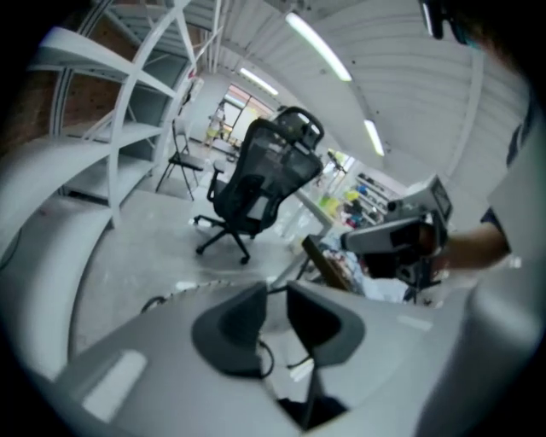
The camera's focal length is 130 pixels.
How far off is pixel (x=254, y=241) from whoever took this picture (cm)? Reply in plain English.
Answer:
Pixel (x=254, y=241) is at a depth of 142.4 centimeters.
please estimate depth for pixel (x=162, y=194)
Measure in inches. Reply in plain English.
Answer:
Pixel (x=162, y=194) appears at a camera distance of 44.1 inches.
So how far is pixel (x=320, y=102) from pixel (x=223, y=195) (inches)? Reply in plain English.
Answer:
Taking depth into account, pixel (x=320, y=102) and pixel (x=223, y=195) are 149.7 inches apart.
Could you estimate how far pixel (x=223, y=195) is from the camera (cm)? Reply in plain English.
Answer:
Pixel (x=223, y=195) has a depth from the camera of 74.9 centimeters.
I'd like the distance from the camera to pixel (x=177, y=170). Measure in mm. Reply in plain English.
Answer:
Pixel (x=177, y=170) has a depth from the camera of 1676 millimeters.
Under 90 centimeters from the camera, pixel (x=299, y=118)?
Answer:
yes
